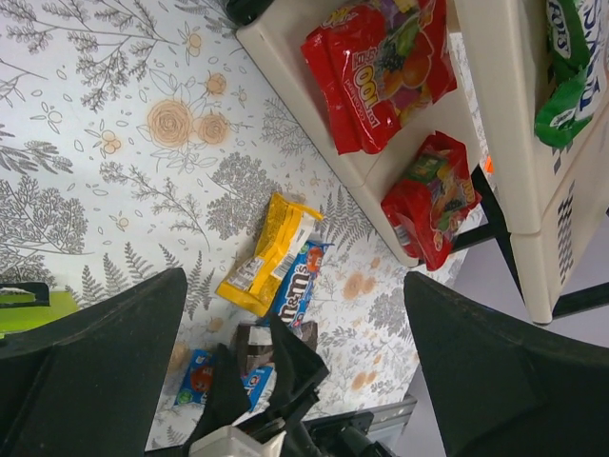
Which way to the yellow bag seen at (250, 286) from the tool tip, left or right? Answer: left
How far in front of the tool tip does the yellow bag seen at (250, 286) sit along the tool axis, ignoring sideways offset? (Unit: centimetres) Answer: around 13.5 cm
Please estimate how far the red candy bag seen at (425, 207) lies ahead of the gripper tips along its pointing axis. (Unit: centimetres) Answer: around 24.5 cm
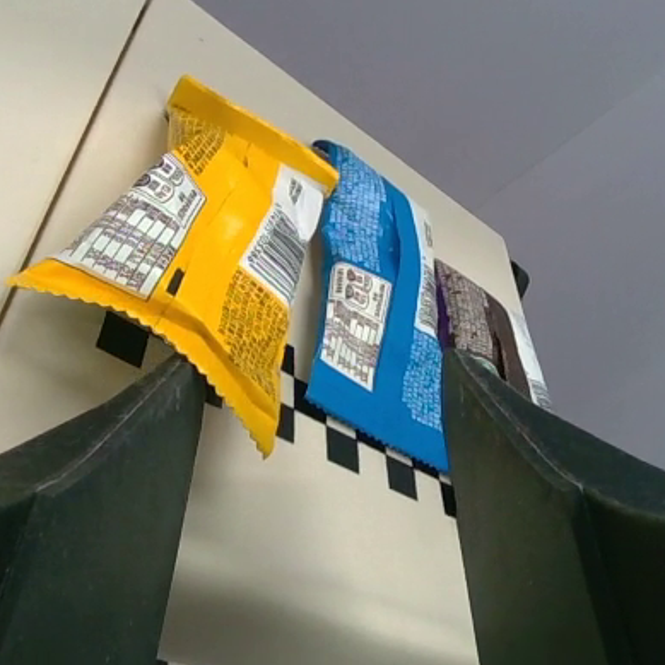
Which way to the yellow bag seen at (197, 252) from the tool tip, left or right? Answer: left
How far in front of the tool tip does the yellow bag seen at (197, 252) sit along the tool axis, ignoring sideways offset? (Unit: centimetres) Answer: around 3.2 cm
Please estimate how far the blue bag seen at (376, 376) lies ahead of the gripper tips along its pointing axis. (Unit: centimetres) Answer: around 3.5 cm
